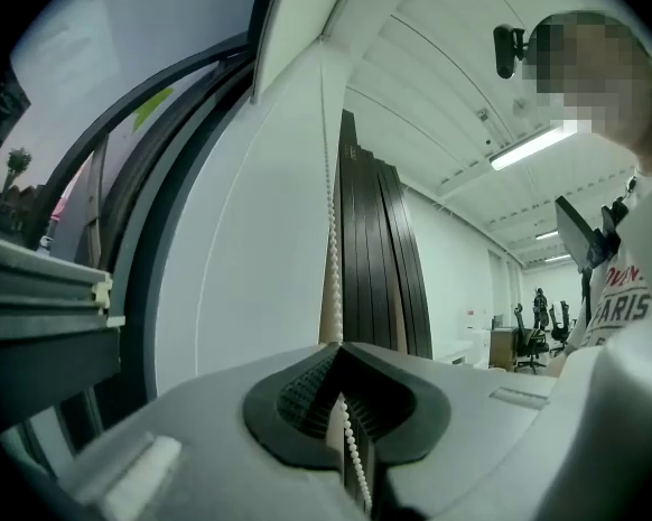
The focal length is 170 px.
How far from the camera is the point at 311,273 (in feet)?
0.894

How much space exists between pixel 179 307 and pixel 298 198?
25.6cm

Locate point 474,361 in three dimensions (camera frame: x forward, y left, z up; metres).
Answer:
(1.476, -1.835, -1.260)

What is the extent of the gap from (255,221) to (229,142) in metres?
0.182

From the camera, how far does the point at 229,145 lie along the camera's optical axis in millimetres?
267

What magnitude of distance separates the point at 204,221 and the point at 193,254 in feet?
0.179

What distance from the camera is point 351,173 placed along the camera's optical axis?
421 mm

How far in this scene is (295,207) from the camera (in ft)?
0.942

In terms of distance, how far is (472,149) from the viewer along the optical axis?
53.68 inches

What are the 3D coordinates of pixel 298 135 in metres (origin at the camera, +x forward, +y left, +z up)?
(0.327, 0.063, 0.279)

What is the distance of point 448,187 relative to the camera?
6.420 ft

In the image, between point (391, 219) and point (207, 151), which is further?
point (391, 219)

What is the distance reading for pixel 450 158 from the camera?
1.598 metres

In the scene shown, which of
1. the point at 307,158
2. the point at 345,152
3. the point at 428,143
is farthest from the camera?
the point at 428,143

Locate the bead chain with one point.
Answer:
[332, 225]

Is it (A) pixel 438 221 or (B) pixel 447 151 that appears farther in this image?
(A) pixel 438 221

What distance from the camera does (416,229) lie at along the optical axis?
2015 mm

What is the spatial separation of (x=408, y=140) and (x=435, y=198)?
3.365 feet
